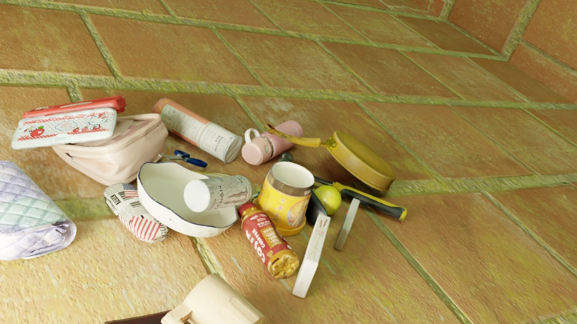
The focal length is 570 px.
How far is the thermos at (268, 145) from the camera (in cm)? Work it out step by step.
Edges: (241, 148), (302, 135)
True span across the view ≈ 15.1 cm
Apparent span = √((302 - 241)² + (148 - 135)²) = 62 px
Depth = focal length · true span / apparent span = 570 · 15.1 / 62 = 138.8 cm
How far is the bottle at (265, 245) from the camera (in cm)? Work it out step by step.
Edges: (240, 205), (291, 275)
True span across the view ≈ 16.3 cm
Apparent span = √((291 - 240)² + (275 - 205)²) = 87 px
Depth = focal length · true span / apparent span = 570 · 16.3 / 87 = 106.8 cm
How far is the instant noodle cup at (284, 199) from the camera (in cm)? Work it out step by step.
Edges: (309, 171), (280, 234)
True span across the view ≈ 14.3 cm
Apparent span = √((309 - 280)² + (234 - 171)²) = 69 px
Depth = focal length · true span / apparent span = 570 · 14.3 / 69 = 118.1 cm
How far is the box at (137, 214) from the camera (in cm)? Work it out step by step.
Edges: (112, 185), (157, 242)
True span across the view ≈ 13.3 cm
Apparent span = √((157 - 112)² + (242 - 185)²) = 73 px
Depth = focal length · true span / apparent span = 570 · 13.3 / 73 = 103.8 cm
